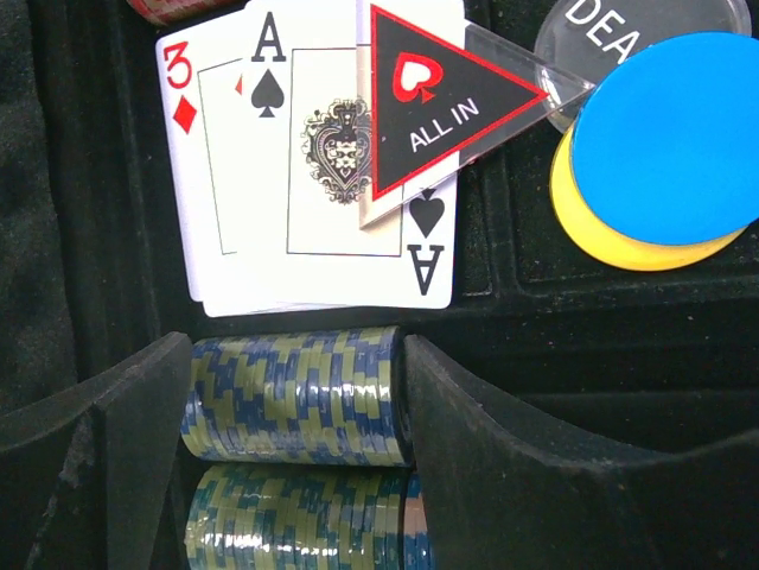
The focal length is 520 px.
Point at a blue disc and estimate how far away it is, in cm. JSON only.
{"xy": [689, 141], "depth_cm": 12.2}
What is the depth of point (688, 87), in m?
0.119
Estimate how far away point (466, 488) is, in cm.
8.7
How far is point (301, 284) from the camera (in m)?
0.153
